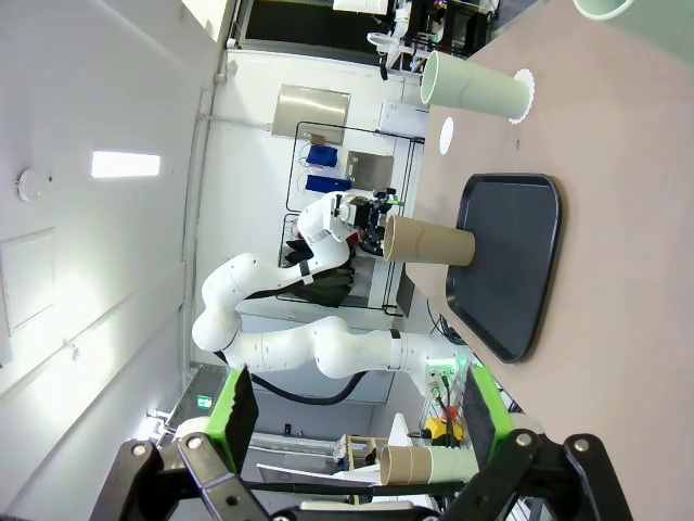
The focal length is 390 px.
(1) At what distance from the camera does the tan cup at (413, 241) appear?
Solution: 669 millimetres
(2) Tell me if the tan cup at (413, 241) is wider than 200 millimetres.
Solution: no
(3) How big is the tan cup at (413, 241) along its longest side?
Solution: 168 millimetres
